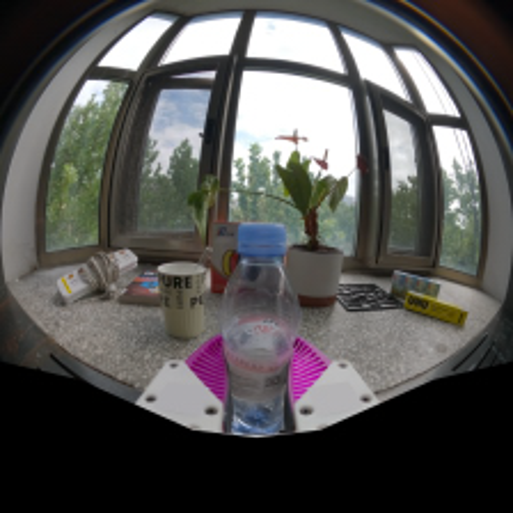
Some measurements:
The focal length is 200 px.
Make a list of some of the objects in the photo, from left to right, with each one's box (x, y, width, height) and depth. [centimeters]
- book: [117, 270, 43, 37]; 48.6 cm
- white printed mug: [158, 261, 48, 78]; 31.2 cm
- potted plant: [188, 131, 167, 176]; 50.3 cm
- red and white box: [211, 222, 27, 71]; 55.7 cm
- black plastic grid: [337, 284, 66, 27]; 59.2 cm
- battery pack: [392, 270, 48, 30]; 55.7 cm

